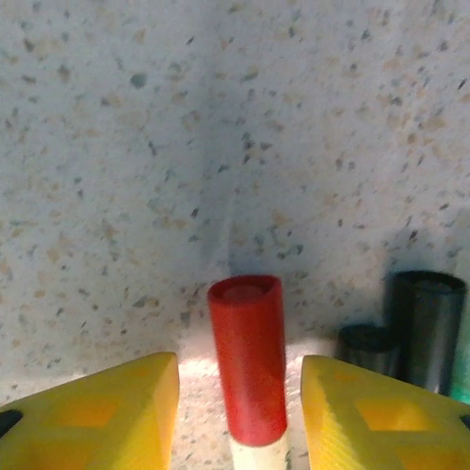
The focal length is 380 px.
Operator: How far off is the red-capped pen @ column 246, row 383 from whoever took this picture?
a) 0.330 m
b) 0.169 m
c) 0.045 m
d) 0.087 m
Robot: d
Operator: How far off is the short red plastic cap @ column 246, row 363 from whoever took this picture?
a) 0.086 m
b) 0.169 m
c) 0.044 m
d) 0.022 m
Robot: a
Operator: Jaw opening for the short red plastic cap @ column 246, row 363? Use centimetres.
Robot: 1.5 cm
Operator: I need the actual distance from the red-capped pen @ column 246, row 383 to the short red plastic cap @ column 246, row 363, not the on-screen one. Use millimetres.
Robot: 5 mm
